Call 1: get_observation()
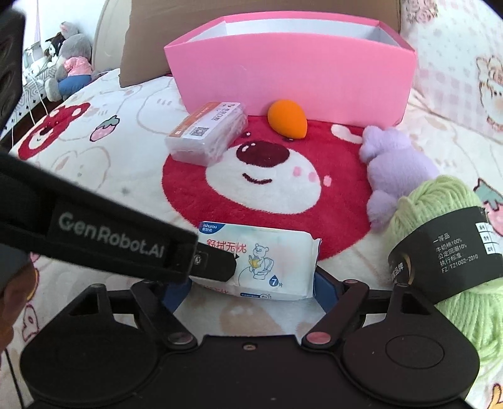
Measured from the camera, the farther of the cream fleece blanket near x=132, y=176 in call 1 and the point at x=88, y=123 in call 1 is the point at x=88, y=123 in call 1.
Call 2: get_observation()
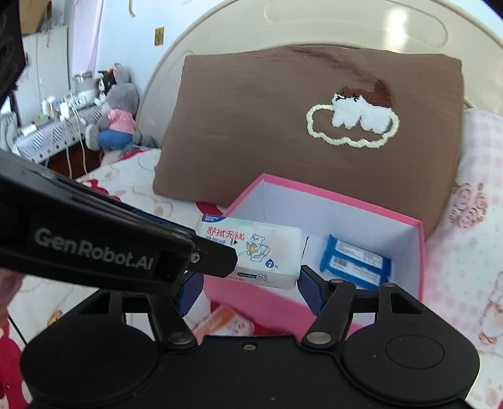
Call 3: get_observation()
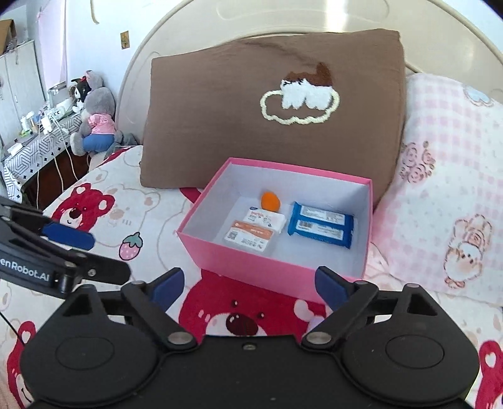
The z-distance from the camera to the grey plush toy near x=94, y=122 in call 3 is 86.6 cm.
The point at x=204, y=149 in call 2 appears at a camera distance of 45.5 cm.
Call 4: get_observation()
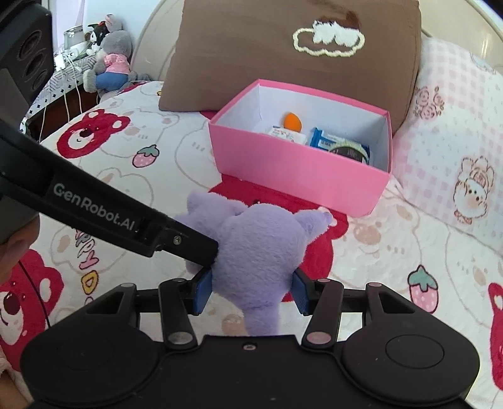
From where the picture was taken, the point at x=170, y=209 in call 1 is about 19.7 cm away.
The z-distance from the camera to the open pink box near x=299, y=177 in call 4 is 34.2 cm.
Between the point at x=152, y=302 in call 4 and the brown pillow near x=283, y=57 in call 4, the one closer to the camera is the point at x=152, y=302 in call 4.
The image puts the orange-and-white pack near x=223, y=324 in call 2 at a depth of 28.0 cm.
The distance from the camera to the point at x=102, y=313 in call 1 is 6.1 cm.
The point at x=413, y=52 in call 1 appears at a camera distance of 13.7 cm.
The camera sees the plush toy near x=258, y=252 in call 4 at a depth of 12.5 cm.
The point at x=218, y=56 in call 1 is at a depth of 20.6 cm.
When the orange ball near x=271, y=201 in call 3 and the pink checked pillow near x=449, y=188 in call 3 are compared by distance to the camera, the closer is the pink checked pillow.
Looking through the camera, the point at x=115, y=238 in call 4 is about 8.9 cm away.
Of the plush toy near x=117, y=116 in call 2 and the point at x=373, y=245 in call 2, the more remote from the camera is the plush toy near x=117, y=116 in call 2.
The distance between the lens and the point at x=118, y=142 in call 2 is 89.2 cm.
